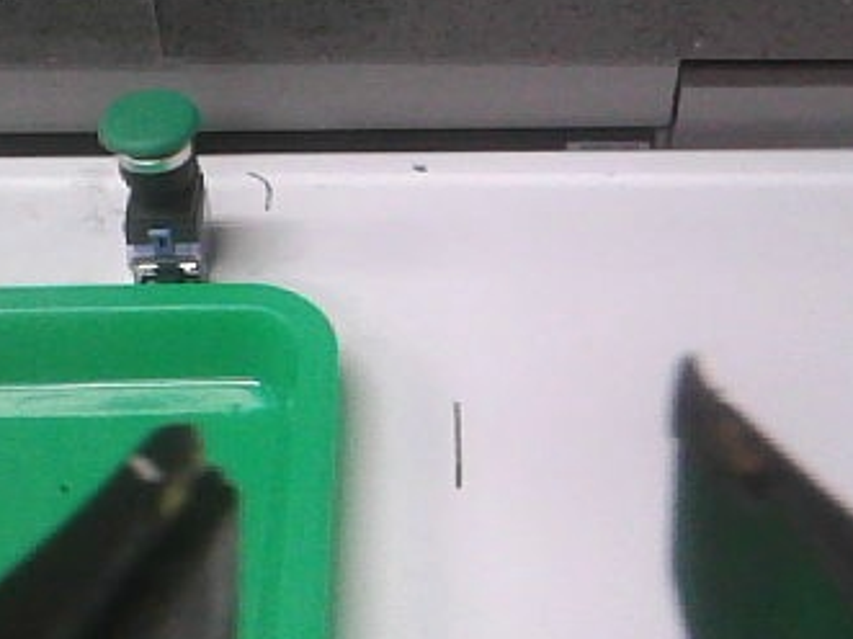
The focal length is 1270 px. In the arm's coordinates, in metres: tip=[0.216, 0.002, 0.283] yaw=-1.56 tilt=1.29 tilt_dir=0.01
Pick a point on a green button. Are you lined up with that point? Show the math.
Green button: pixel (145, 124)
Where the gripper would land if lowered straight down: below the picture
Offset right in the picture ≈ -0.114 m
Offset up in the picture ≈ 0.318 m
Picture right, in the arm's axes = (cos(yaw), sin(yaw)) = (cos(-1.56), sin(-1.56)) = (0.011, -1.000)
Picture up, in the arm's axes = (-sin(yaw), cos(yaw)) = (1.000, 0.011)
Move = offset right * picture right + offset up * picture up = -0.114 * (0.011, -1.000) + 0.318 * (1.000, 0.011) = (0.317, 0.117) m
New position = tip + move = (0.216, 0.002) + (0.317, 0.117) = (0.533, 0.119) m
Length of the move = sqrt(0.317^2 + 0.117^2) = 0.338 m
Lined up (within 0.02 m)? 0.338 >= 0.02, so no
